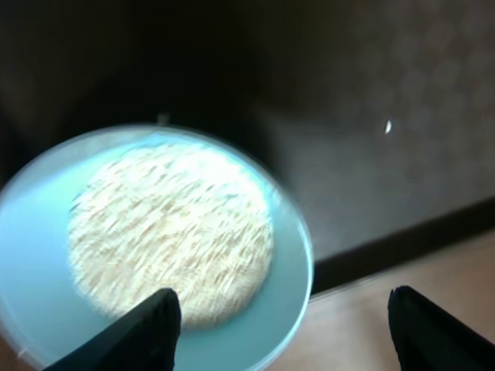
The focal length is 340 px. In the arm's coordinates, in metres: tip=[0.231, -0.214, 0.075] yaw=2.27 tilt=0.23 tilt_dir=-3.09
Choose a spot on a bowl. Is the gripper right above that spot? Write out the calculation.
Bowl: pixel (47, 319)
Going straight down, the gripper lands at: (263, 216)
Gap right in the picture ≈ -0.090 m
Gap up in the picture ≈ -0.033 m
Picture right, in the arm's axes = (cos(yaw), sin(yaw)) = (cos(2.27), sin(2.27)) = (-0.644, 0.765)
Picture up, in the arm's axes = (-sin(yaw), cos(yaw)) = (-0.765, -0.644)
Move = gap right × picture right + gap up × picture up = -0.090 × (-0.644, 0.765) + (-0.033) × (-0.765, -0.644) = (0.083, -0.048) m
New position = tip + move = (0.231, -0.214) + (0.083, -0.048) = (0.314, -0.262) m
Length of the move = √(0.083² + (-0.048)²) = 0.096 m
Lined up (within 0.02 m)? 0.096 ≥ 0.02, so no
